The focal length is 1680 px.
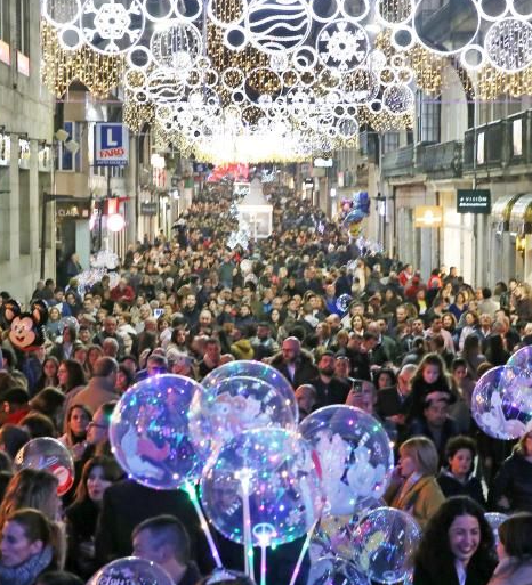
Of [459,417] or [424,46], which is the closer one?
[459,417]

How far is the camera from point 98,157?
37.8 m

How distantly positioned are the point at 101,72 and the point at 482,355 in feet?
30.1

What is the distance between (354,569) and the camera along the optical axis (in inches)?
310

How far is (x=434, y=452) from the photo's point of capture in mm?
9021

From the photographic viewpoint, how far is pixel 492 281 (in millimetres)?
38932

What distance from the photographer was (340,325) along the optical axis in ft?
65.8

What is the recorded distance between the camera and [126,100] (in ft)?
94.6

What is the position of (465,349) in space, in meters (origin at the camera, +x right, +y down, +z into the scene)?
(1.82, 0.52, 15.29)

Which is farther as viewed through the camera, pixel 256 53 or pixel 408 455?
pixel 256 53

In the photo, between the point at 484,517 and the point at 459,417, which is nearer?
the point at 484,517

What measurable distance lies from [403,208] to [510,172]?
2774cm

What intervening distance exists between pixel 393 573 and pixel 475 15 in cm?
2962

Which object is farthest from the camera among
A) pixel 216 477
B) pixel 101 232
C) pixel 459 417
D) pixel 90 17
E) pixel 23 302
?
pixel 101 232

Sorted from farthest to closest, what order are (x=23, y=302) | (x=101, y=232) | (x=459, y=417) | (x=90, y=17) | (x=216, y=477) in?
(x=101, y=232)
(x=90, y=17)
(x=23, y=302)
(x=459, y=417)
(x=216, y=477)

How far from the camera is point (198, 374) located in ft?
49.1

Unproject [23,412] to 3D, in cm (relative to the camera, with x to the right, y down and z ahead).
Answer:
(-171, 84, 1184)

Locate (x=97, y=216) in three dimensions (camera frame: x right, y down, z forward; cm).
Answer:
(-508, -230, 5069)

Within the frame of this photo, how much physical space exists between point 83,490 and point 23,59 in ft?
86.2

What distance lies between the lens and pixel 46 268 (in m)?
37.8

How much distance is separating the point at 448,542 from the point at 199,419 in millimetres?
1680

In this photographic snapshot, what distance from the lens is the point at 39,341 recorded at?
17.3m

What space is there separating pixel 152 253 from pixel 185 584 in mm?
37757
